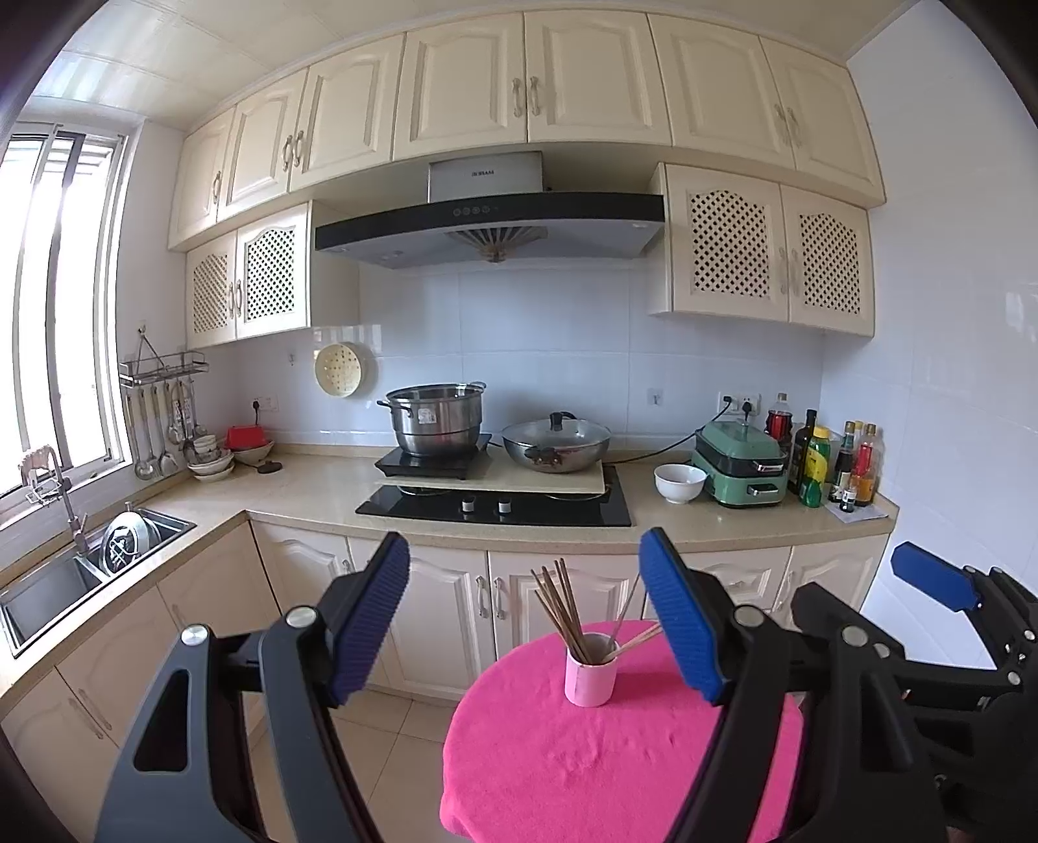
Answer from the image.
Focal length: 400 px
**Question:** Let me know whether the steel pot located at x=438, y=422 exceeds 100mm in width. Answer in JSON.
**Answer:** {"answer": true}

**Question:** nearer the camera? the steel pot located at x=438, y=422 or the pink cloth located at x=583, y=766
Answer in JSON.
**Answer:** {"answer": "pink cloth"}

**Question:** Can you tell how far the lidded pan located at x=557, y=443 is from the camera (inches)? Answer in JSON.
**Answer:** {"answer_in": 43.7}

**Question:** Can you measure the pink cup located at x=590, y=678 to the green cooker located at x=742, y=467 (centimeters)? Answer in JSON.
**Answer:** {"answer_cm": 72.7}

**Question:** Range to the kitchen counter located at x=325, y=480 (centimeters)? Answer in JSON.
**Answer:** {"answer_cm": 129.9}

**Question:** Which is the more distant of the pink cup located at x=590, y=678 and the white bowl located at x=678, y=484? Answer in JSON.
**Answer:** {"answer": "white bowl"}

